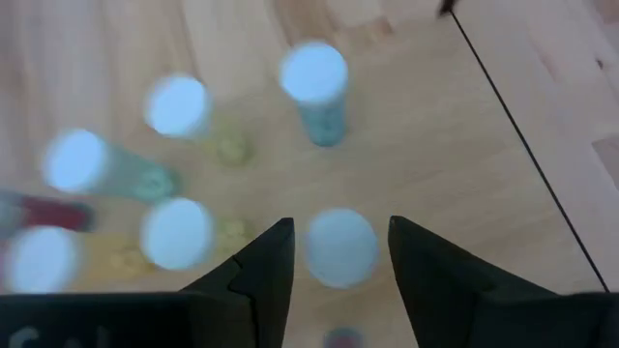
### Checking: how far is the white cap from my camera right now?
Roughly 10.5 centimeters from the viewpoint.

### Width across the white cap, please.
2.4 centimeters, roughly.

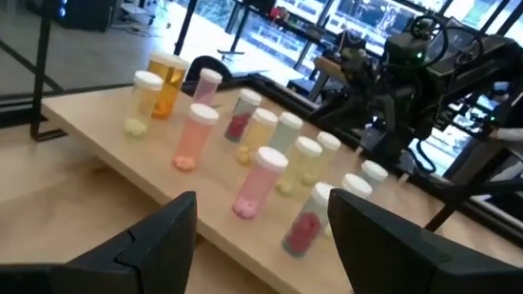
### Checking: how far is the bottles from my camera right now?
Roughly 25.2 centimeters from the viewpoint.

### Width across the bottles, please.
2.3 centimeters, roughly.

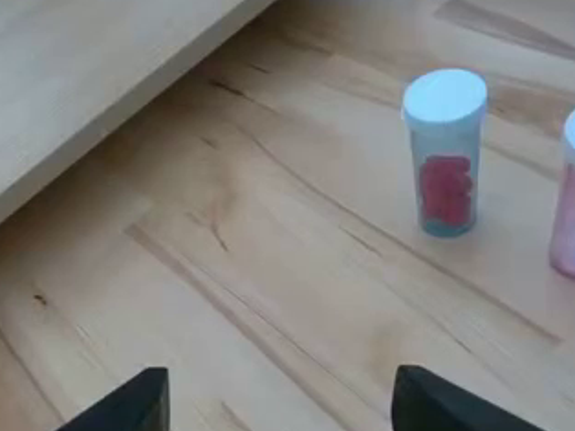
### Checking: how far is the teal bottle from my camera right now?
Roughly 20.2 centimeters from the viewpoint.

### Width across the teal bottle, please.
2.2 centimeters, roughly.

